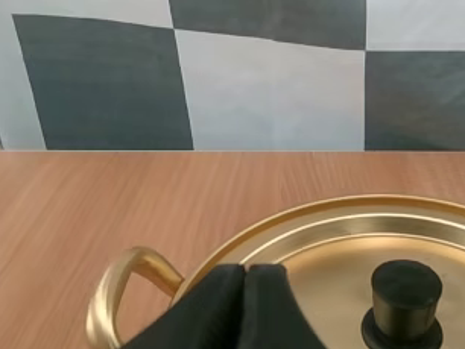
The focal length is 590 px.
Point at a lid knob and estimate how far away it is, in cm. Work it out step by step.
Position in the image: (401, 330)
Edges: (368, 311), (435, 311)
Size in pixels = 435 − 368 = 67 px
Real size ≈ 2.3 cm
Distance from the camera = focal length × real size ÷ size in pixels = 590 × 2.3 ÷ 67 = 20.3 cm
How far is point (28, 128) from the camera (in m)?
0.55
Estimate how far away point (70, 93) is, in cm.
51.7
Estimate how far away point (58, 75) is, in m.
0.51
